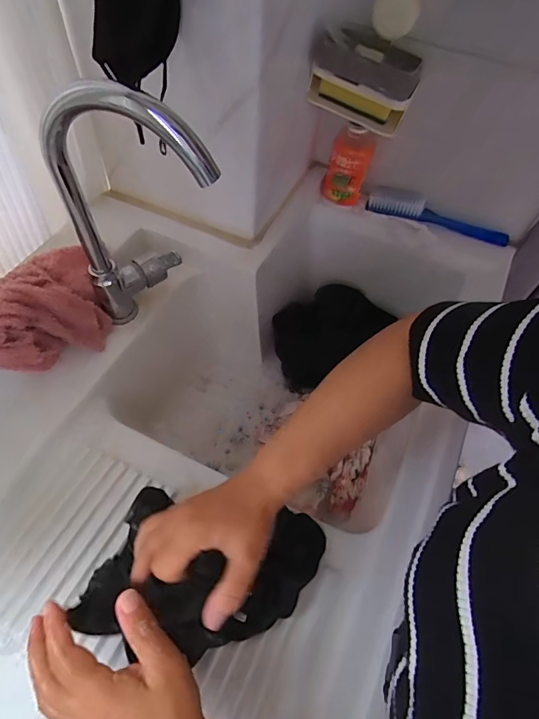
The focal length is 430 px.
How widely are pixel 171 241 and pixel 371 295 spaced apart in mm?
364

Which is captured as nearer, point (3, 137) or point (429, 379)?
point (429, 379)

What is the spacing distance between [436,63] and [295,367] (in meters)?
0.455

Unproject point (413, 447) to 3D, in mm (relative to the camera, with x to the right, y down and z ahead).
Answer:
(190, 117, 564)

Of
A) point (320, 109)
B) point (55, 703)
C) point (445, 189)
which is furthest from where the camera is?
point (445, 189)

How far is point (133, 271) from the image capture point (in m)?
0.579

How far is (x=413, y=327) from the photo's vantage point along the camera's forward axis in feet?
1.282

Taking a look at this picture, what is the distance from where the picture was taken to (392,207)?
69.7cm

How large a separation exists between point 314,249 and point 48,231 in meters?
0.417

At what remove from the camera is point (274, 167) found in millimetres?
652

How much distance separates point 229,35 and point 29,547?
2.009 ft

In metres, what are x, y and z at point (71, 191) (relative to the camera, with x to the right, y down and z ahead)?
(-0.205, -0.174, 0.441)

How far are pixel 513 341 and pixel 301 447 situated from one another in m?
0.192

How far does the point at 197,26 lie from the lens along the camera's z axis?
0.483 meters

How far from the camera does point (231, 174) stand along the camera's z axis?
653 mm

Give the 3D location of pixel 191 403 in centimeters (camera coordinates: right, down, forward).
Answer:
(-13.4, 7.5, 73.4)

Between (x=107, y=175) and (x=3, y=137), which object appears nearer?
(x=3, y=137)

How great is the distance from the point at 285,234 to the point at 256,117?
192 mm

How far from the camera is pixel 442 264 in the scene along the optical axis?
2.255 ft

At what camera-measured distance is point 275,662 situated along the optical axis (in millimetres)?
391

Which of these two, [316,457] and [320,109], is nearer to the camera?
[316,457]

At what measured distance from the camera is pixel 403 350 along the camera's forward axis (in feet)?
1.299

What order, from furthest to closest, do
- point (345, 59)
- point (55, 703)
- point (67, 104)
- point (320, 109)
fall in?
point (320, 109), point (345, 59), point (67, 104), point (55, 703)
